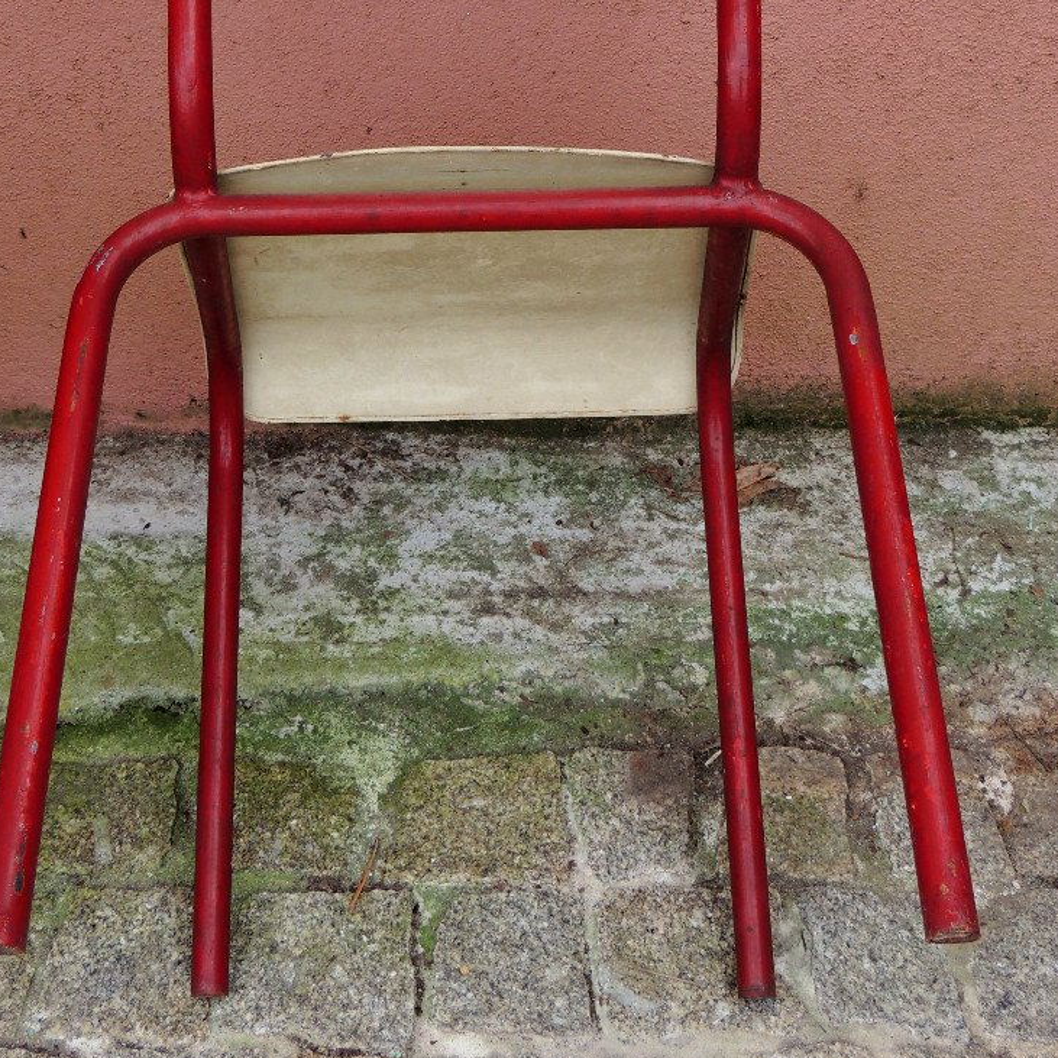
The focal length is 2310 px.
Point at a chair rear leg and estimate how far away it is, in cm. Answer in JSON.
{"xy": [730, 610], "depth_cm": 117.9}
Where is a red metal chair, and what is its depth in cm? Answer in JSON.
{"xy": [672, 209], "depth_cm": 105.0}
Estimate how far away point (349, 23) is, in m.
1.445
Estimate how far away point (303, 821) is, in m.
1.253
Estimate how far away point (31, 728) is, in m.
0.957
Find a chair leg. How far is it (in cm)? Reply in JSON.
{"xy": [219, 627], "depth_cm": 117.4}
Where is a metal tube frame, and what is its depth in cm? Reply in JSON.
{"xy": [474, 216], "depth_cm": 104.7}
